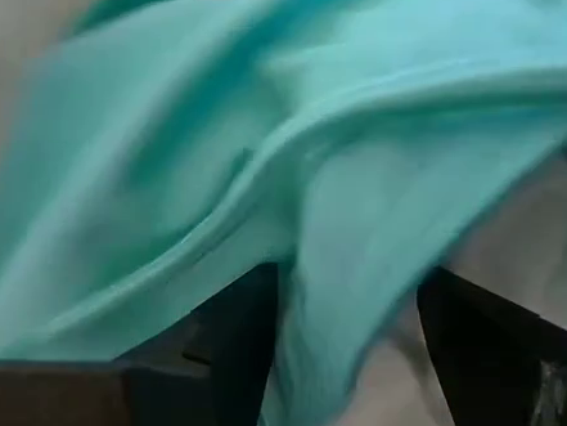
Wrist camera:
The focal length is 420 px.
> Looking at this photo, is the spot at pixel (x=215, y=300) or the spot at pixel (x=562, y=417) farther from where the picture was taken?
The spot at pixel (x=215, y=300)
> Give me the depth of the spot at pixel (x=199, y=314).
3.0 in
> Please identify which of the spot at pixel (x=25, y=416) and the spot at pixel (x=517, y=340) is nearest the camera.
The spot at pixel (x=25, y=416)
